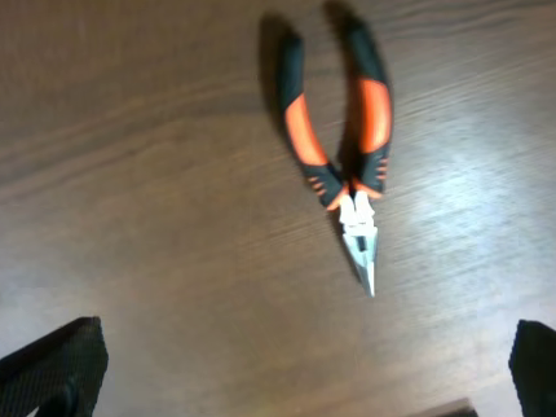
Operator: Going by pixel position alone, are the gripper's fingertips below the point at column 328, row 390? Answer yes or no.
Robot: no
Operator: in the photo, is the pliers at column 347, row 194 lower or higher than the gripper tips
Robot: higher
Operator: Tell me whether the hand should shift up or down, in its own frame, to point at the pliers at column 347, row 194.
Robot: down
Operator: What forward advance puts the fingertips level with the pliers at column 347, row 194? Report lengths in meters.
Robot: 0.132
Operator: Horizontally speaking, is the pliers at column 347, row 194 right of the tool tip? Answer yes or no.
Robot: yes
